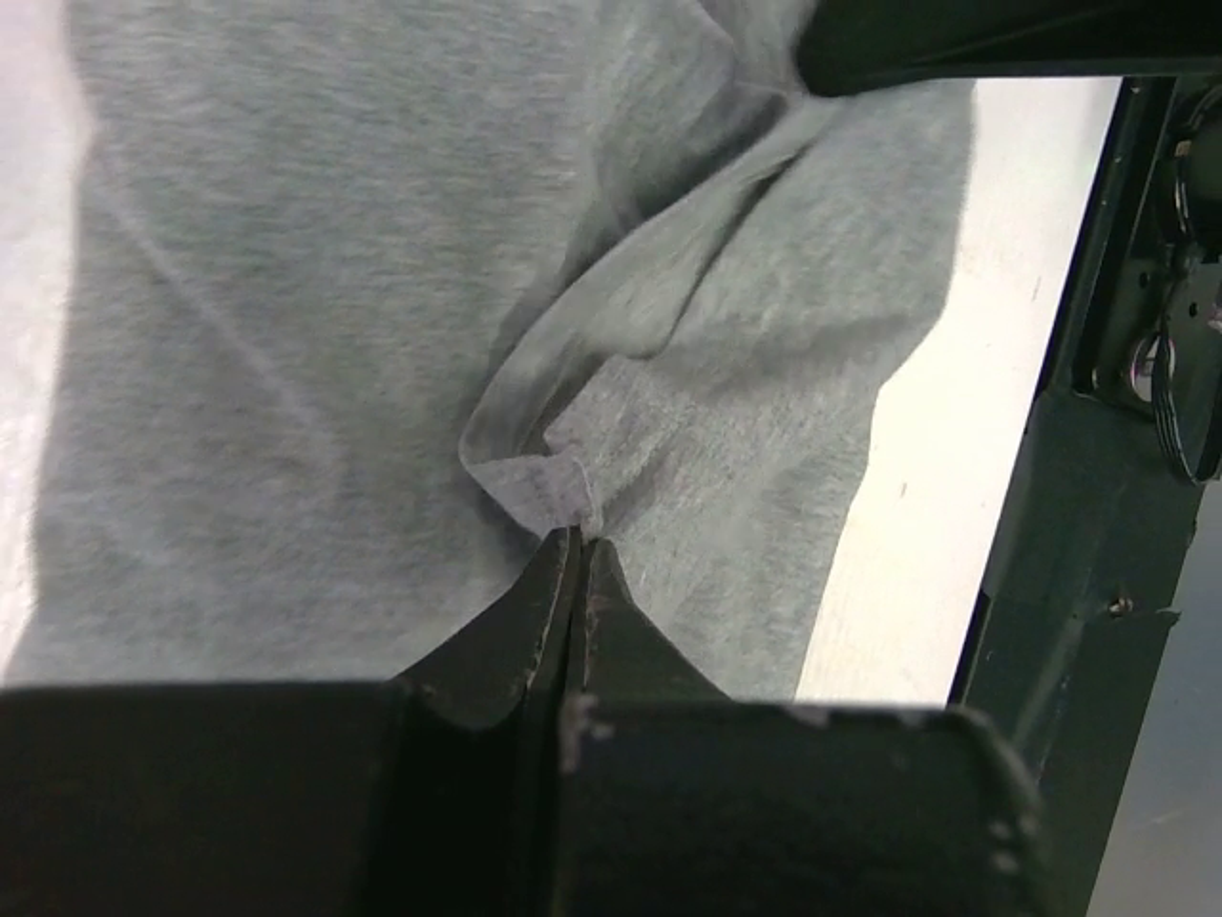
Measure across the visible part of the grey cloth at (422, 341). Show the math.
True span ≈ 20.5 cm
Edges: (66, 334), (910, 351)
Span in pixels = √((910 − 66)² + (351 − 334)²) = 844 px
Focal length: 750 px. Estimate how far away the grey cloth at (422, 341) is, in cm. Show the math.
Distance = focal length × true span / span in pixels = 750 × 20.5 / 844 = 18.2 cm
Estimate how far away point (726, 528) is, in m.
0.210
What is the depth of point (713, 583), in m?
0.217
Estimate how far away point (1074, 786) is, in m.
0.346
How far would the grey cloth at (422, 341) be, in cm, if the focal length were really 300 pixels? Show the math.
Distance = focal length × true span / span in pixels = 300 × 20.5 / 844 = 7.3 cm
